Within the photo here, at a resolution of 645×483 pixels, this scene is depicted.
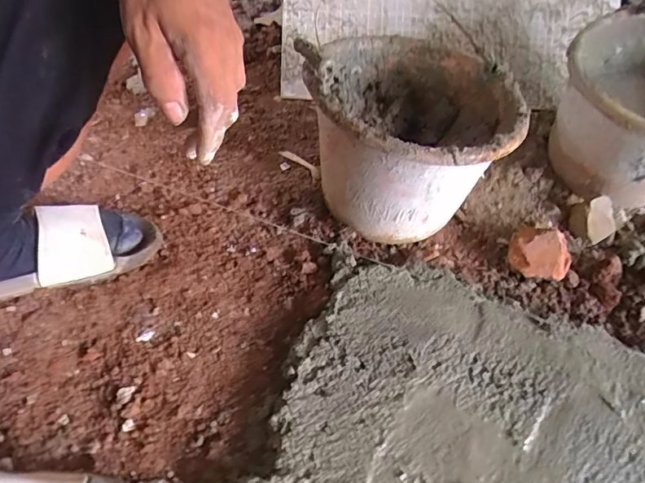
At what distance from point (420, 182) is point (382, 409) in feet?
0.81

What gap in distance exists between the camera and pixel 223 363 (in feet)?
1.71

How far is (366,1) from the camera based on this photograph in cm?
81.7

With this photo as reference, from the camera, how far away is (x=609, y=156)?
0.63m

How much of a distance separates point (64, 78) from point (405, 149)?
0.30 meters

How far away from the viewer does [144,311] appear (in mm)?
549

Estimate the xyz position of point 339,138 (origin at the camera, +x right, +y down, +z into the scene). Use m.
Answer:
(0.019, -0.120, 0.536)

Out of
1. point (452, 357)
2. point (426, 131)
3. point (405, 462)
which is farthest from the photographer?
point (426, 131)

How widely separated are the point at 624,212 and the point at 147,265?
701 mm

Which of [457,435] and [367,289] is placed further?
[367,289]

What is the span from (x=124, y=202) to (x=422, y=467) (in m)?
0.51

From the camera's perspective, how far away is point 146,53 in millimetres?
281

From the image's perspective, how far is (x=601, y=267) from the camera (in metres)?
0.65

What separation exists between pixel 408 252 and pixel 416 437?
0.26 m

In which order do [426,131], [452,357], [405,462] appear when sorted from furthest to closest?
[426,131] → [452,357] → [405,462]

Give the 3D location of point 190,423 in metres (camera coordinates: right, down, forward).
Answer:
(-0.137, 0.190, 0.482)

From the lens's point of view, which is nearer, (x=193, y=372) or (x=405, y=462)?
(x=405, y=462)

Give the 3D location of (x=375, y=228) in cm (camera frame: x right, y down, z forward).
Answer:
(6.9, -1.8, 61.0)

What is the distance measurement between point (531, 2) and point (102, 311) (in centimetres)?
86.9

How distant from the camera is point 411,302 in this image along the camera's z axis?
55.2 cm

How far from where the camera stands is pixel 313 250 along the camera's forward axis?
2.013 feet

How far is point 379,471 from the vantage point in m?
0.43

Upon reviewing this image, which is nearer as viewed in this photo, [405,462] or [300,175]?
[405,462]
